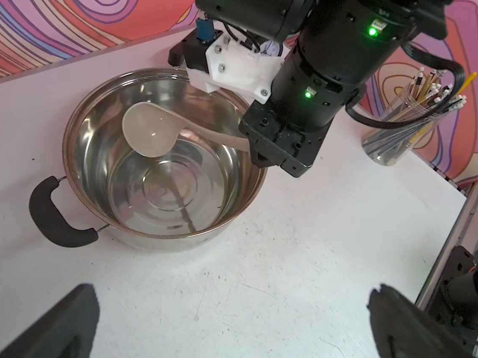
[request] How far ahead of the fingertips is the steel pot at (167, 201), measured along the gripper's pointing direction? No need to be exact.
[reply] 296mm
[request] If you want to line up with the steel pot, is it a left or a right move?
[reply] left
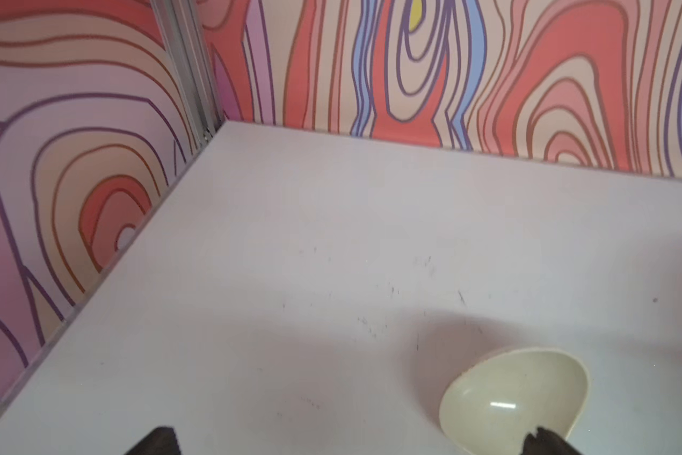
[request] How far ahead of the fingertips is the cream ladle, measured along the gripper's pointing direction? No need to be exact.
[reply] 116mm
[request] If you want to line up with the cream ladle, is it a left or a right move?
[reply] right
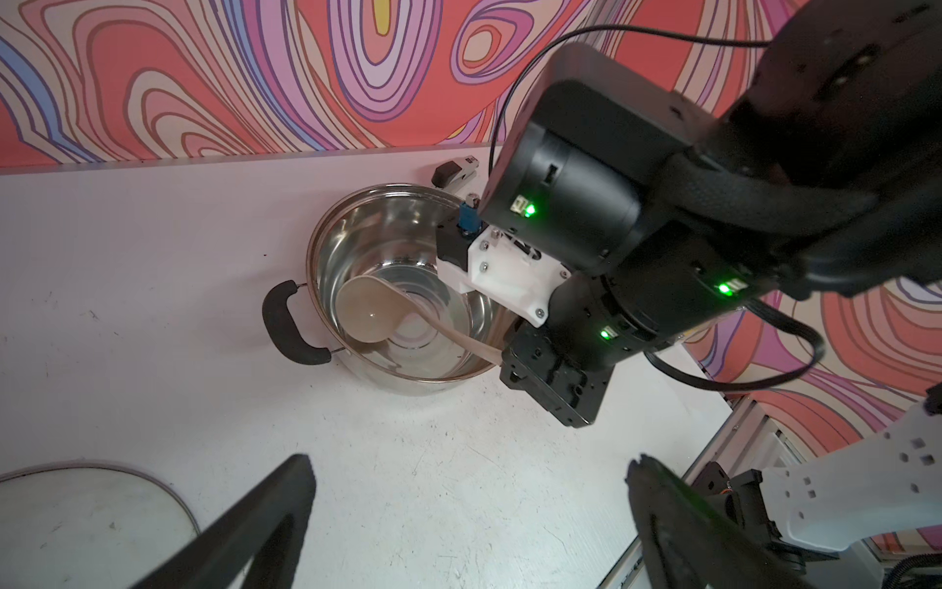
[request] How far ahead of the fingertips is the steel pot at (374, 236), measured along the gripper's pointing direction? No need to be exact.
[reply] 366mm
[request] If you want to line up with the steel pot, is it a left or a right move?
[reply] left
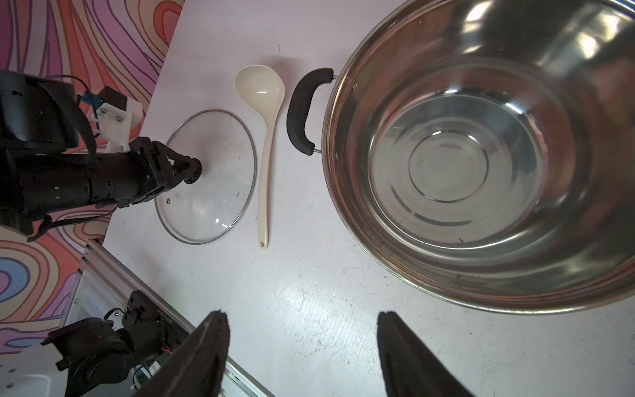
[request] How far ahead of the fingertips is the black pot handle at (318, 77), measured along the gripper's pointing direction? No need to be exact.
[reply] 201mm
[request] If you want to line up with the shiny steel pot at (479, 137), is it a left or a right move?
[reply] right
